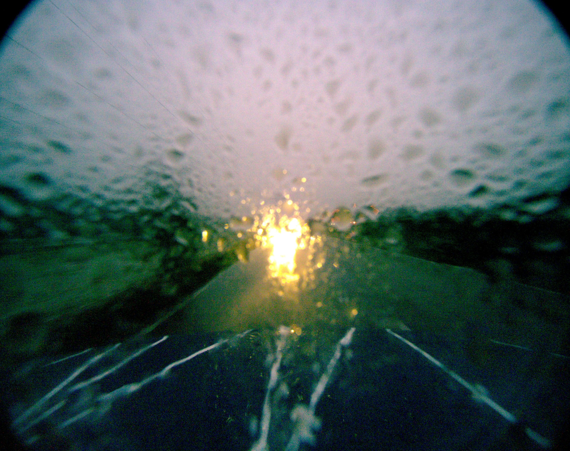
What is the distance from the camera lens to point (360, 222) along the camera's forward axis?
5086 centimetres

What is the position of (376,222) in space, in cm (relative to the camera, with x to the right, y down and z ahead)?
(1885, -106, 4165)

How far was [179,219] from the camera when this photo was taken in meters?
11.6

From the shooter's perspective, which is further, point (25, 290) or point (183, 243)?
point (25, 290)

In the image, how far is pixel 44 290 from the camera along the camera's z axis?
16.0 m

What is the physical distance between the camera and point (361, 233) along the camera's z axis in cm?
4322

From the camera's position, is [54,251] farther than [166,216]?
Yes

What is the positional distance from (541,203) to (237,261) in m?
14.0

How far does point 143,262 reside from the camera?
27660 mm

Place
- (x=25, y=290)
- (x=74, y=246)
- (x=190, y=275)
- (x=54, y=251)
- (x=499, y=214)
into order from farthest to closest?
(x=74, y=246) > (x=54, y=251) > (x=25, y=290) > (x=499, y=214) > (x=190, y=275)

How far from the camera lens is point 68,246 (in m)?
46.6

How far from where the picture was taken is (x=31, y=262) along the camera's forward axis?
91.2 feet

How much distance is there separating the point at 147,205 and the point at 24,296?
1511 centimetres

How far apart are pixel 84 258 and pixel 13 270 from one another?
817 centimetres

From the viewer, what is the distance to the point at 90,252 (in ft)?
127

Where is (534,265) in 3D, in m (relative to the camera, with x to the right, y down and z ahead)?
(9.95, 1.51, 8.02)

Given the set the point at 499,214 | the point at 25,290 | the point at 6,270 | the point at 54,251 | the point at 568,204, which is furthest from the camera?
the point at 54,251

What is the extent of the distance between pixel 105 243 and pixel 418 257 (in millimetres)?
73803

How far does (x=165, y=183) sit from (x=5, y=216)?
12228cm

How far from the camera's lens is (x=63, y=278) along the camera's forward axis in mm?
19765

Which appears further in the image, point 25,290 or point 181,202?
point 25,290

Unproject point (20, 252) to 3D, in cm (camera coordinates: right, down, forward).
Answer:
(-5019, 469, 3781)

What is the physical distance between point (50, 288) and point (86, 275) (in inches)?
182
